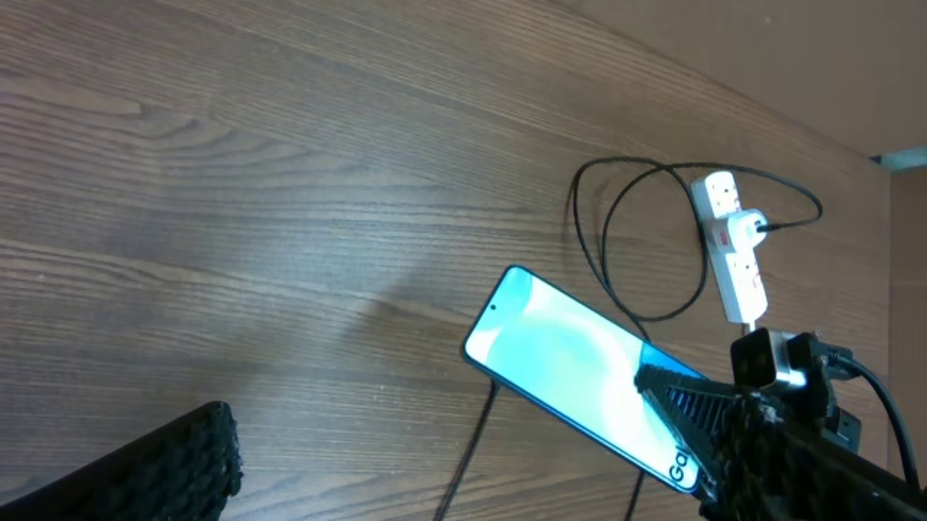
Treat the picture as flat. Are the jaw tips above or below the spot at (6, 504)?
above
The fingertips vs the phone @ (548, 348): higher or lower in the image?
lower
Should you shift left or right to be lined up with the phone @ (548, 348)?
right
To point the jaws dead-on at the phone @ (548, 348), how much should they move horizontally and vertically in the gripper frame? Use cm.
right by 5.2 centimeters; down by 10.3 centimeters
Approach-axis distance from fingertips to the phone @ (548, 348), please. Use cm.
about 16.6 centimeters
